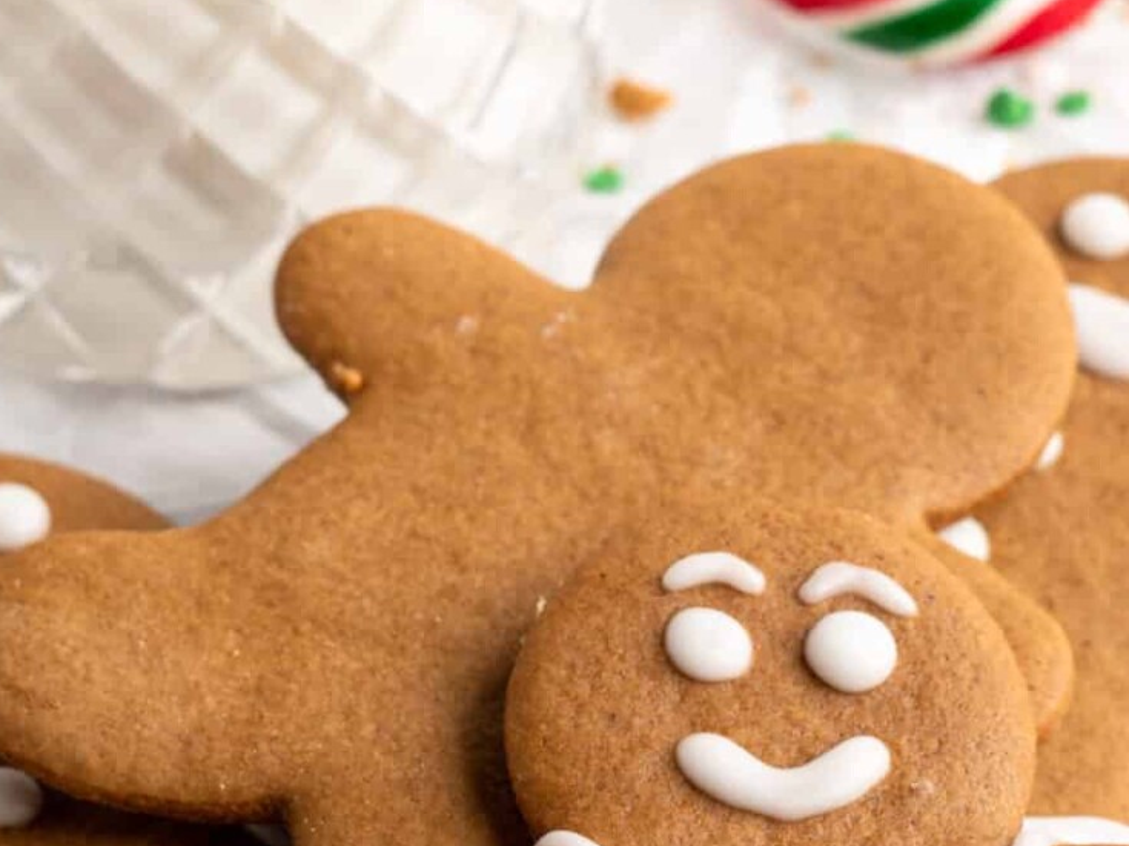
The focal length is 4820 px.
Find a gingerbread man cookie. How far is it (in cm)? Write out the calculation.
Position in the image: (523, 487)
Endpoints: (9, 753), (1029, 231)
Apparent size = sqrt((1029 - 9)**2 + (753 - 231)**2) = 1146 px
Real size ~ 8.6 cm
Distance from the camera = focal length * real size / apparent size = 4820 * 8.6 / 1146 = 36.2 cm
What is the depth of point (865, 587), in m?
0.346
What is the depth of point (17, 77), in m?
0.381
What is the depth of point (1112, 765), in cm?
36.2
